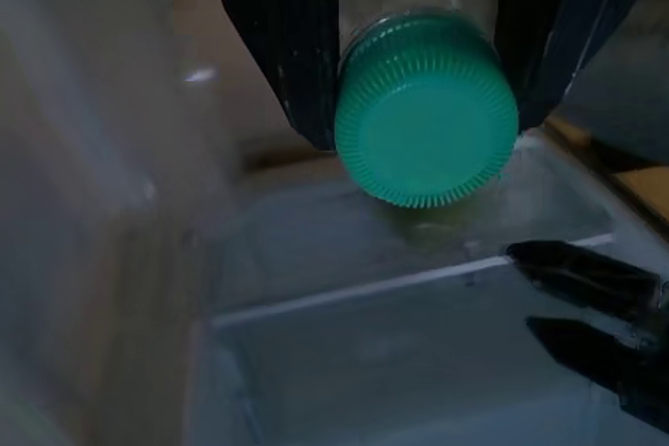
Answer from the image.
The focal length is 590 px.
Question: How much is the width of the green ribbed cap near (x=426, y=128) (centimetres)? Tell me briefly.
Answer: The estimated width of the green ribbed cap near (x=426, y=128) is 2.7 centimetres.

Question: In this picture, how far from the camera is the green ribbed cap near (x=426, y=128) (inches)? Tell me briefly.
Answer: Looking through the camera, the green ribbed cap near (x=426, y=128) is about 3.5 inches away.

